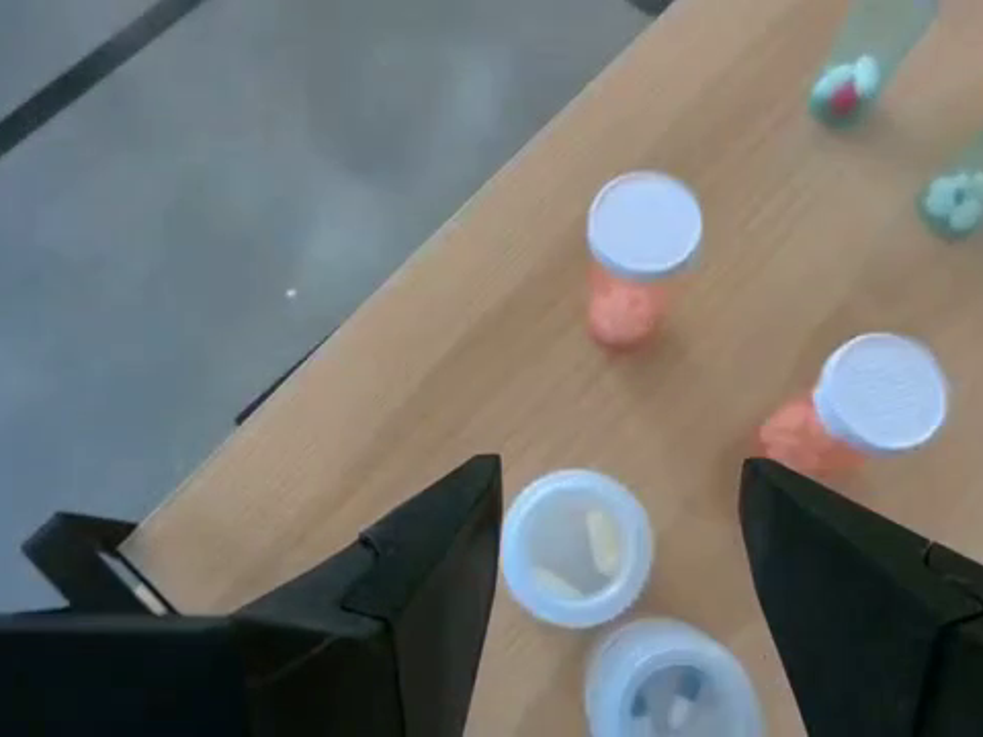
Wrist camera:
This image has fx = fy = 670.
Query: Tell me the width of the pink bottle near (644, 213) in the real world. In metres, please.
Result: 0.022 metres
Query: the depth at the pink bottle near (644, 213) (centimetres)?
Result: 15.4 centimetres
